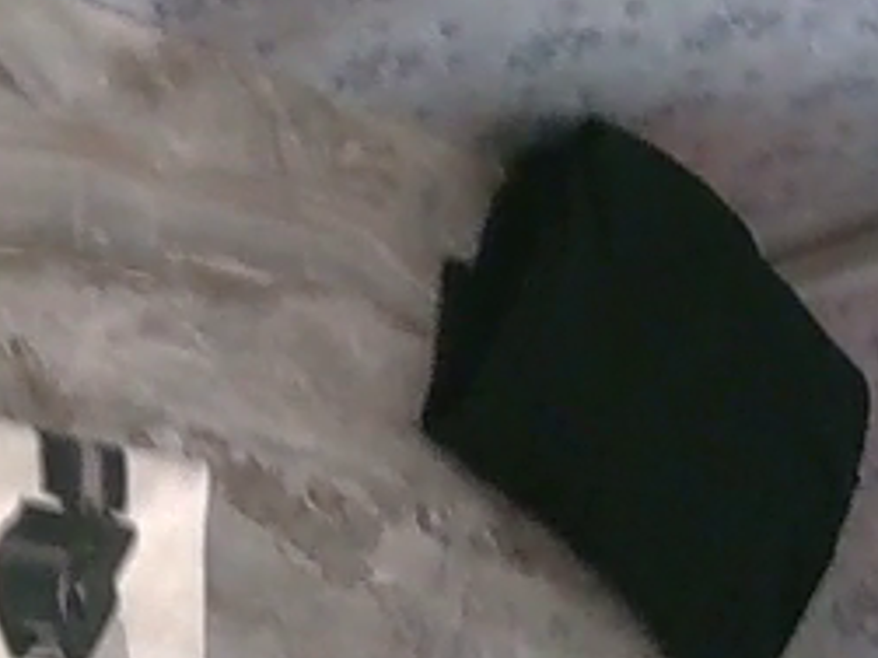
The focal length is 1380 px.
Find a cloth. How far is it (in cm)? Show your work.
Pixel: (641, 383)
Endpoints: (482, 230), (831, 554)
Apparent span = sqrt((831 - 482)^2 + (554 - 230)^2) = 476 px
Real span ≈ 27.1 cm
Distance from the camera = focal length * real span / apparent span = 1380 * 27.1 / 476 = 78.6 cm
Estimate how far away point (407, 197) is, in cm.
71.9
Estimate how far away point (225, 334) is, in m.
0.596
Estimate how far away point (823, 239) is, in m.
0.936
